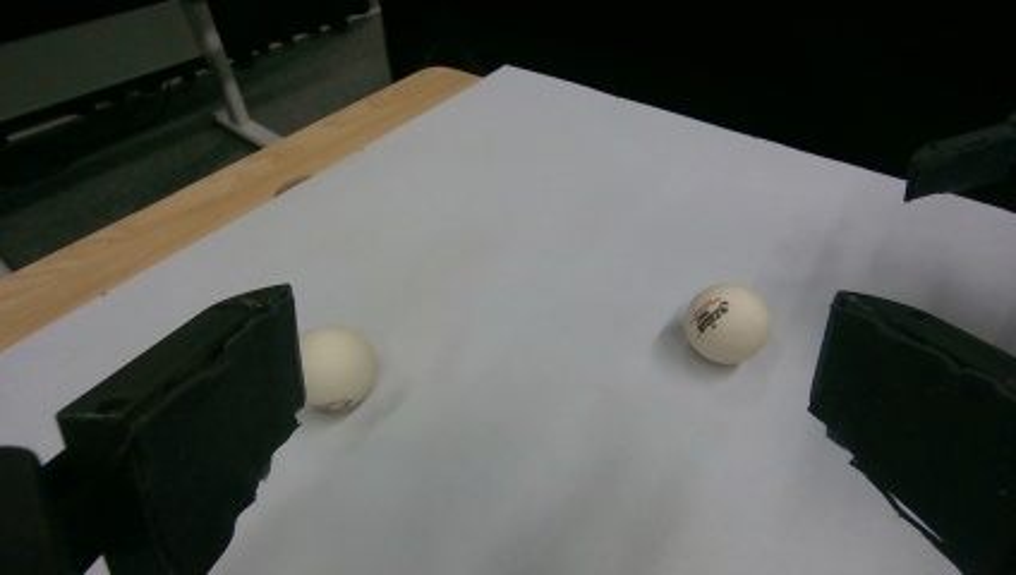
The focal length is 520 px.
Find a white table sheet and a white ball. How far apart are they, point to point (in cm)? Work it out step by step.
White table sheet: at (552, 449), depth ≈ 23.4 cm
White ball: at (729, 317), depth ≈ 24.3 cm
Difference across the image ≈ 10.2 cm
Depth difference = 24.3 - 23.4 = 0.9 cm
Total distance = √(difference across the image² + depth difference²) = √(10.2² + 0.9²) = 10.2 cm
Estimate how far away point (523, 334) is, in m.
0.282
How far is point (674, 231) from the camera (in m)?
0.343
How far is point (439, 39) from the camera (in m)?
1.256
